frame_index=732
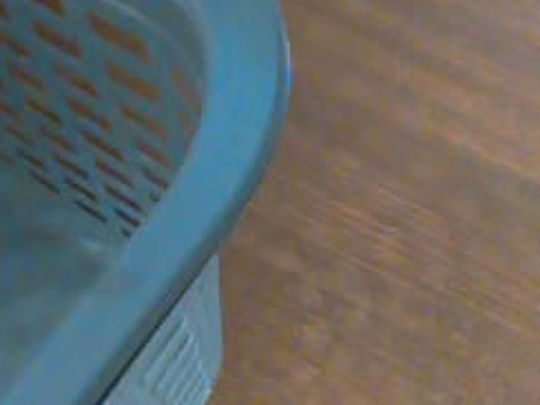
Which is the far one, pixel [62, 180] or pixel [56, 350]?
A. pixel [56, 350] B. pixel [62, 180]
B

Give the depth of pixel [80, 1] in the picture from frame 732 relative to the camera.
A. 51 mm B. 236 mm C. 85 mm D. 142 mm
B

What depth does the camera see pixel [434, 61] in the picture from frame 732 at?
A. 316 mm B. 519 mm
B

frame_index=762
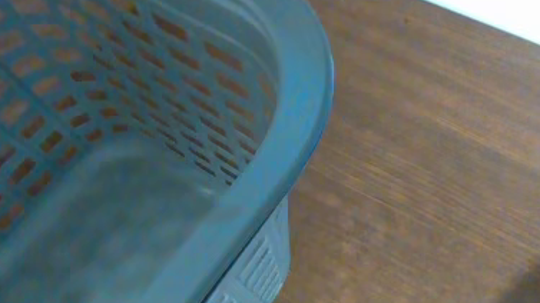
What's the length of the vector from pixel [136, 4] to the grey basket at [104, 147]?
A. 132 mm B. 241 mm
B

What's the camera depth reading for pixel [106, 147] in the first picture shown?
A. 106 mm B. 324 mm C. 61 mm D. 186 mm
B

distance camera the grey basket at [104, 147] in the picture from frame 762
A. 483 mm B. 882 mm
A

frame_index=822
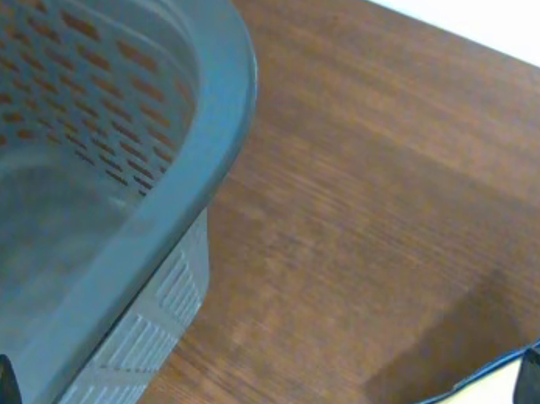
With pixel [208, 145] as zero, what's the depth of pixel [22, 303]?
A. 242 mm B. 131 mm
A

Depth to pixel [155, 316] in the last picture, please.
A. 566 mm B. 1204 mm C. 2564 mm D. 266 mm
D

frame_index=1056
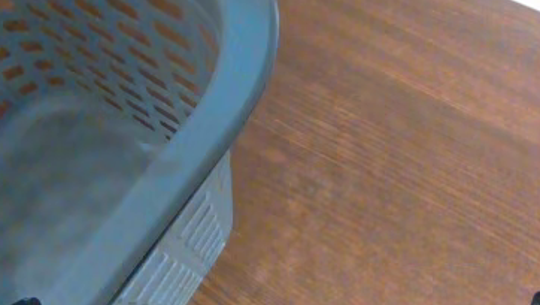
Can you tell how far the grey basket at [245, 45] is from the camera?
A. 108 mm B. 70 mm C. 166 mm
C

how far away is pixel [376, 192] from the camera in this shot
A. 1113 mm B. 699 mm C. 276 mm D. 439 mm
D

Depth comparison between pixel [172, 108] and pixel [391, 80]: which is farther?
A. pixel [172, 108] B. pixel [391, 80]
B

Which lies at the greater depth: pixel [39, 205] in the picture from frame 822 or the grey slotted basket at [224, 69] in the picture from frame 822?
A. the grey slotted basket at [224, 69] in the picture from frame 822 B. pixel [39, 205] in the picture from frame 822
B

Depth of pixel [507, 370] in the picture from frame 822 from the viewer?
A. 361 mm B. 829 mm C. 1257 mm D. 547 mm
A

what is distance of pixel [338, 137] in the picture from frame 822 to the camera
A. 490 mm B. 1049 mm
A

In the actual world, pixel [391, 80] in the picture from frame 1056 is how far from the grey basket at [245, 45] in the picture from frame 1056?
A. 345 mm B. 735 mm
A

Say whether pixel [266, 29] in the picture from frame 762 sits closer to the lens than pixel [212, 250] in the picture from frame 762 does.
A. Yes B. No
B

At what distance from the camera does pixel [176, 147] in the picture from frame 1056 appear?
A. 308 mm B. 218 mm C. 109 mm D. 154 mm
D

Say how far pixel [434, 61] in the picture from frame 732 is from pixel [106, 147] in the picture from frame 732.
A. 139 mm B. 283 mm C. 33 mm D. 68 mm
B

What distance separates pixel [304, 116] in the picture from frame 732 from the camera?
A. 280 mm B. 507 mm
B

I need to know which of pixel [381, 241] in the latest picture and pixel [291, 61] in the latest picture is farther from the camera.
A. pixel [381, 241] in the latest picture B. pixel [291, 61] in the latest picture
B

